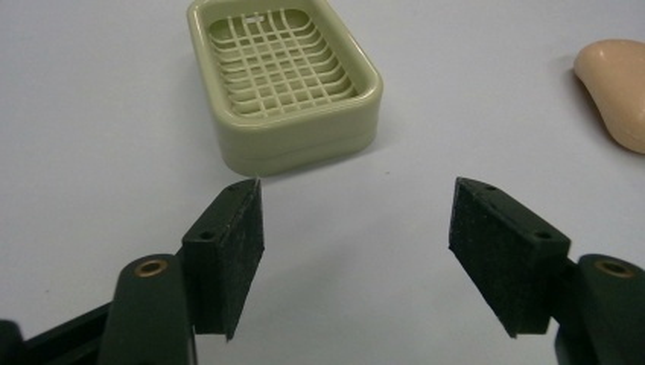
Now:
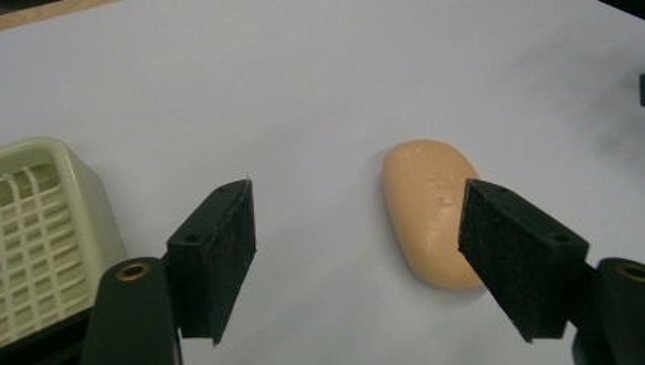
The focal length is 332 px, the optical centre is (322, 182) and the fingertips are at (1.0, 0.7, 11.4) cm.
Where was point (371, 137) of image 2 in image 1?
[551, 47]
